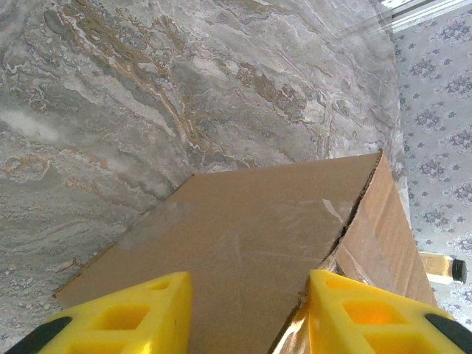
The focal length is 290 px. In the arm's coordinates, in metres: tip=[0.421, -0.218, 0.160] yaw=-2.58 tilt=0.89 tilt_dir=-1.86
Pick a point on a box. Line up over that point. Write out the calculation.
Box: at (249, 230)
Where the gripper would land: (101, 242)
Error right in the image ≈ 0.027 m
Error up in the image ≈ 0.015 m
Image right, in the arm's axes = (cos(yaw), sin(yaw)) = (cos(-2.58), sin(-2.58)) = (-0.846, -0.533)
Image up, in the arm's axes = (-sin(yaw), cos(yaw)) = (0.533, -0.846)
Move = error right × image right + error up × image up = 0.027 × (-0.846, -0.533) + 0.015 × (0.533, -0.846) = (-0.015, -0.027) m
Goal = tip + move = (0.421, -0.218) + (-0.015, -0.027) = (0.406, -0.245) m
Length of the move = √((-0.015)² + (-0.027)²) = 0.031 m
Lined up to begin with (within 0.02 m)? 0.031 ≥ 0.02, so no
